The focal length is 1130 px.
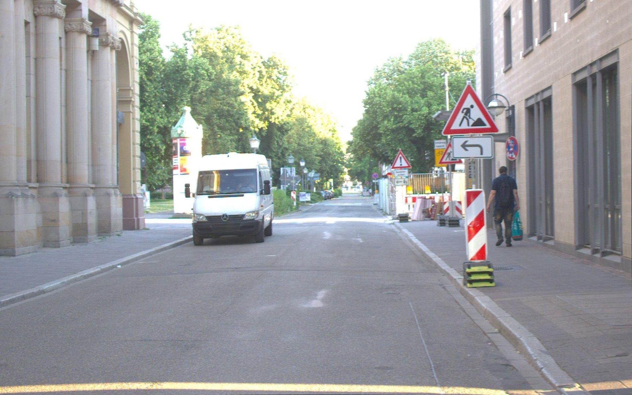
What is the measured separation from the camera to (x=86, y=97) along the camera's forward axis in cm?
3002

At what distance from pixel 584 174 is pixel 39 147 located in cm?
1301

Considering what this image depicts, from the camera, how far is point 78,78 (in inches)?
1184

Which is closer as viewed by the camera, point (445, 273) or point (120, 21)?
point (445, 273)

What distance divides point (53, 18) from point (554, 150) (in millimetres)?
12262

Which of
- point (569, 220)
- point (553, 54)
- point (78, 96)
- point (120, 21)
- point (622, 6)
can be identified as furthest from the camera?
point (120, 21)

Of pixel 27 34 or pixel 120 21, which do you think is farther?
pixel 120 21

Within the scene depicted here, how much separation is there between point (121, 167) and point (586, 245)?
16.4 meters

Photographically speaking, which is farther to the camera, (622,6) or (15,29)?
(15,29)

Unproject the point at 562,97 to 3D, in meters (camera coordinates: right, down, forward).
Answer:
(5.10, -1.96, 23.15)

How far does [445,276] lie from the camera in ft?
63.0

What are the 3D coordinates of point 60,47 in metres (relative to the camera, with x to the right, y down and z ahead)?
(-6.11, -3.49, 27.21)

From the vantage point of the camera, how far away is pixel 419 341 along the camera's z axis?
11259 millimetres

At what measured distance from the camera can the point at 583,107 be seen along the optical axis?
21031 millimetres

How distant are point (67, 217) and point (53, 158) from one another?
1.46 metres

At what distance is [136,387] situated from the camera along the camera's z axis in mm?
8659

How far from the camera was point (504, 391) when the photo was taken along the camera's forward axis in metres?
8.76

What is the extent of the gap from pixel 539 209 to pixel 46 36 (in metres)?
12.6

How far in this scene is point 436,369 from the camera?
9792 mm

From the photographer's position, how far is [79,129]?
3009 centimetres

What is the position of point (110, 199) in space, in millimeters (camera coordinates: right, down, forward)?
(-5924, 184, 32769)

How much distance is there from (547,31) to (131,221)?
586 inches

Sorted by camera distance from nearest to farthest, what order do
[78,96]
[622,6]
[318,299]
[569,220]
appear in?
1. [318,299]
2. [622,6]
3. [569,220]
4. [78,96]
